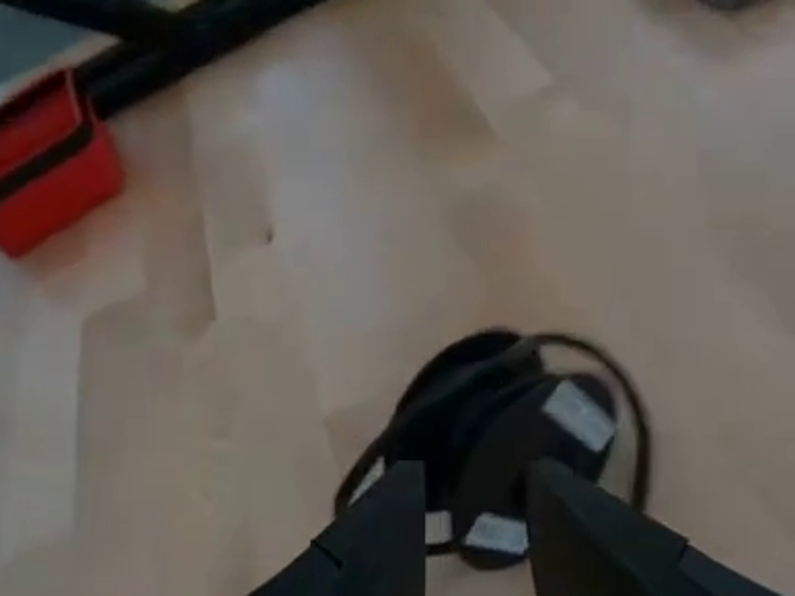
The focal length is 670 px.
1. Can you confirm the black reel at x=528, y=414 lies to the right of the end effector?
yes
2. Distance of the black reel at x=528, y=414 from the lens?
18.7 cm
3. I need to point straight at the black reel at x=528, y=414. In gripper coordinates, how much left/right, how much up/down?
2.1 cm to the right, then 2.1 cm down
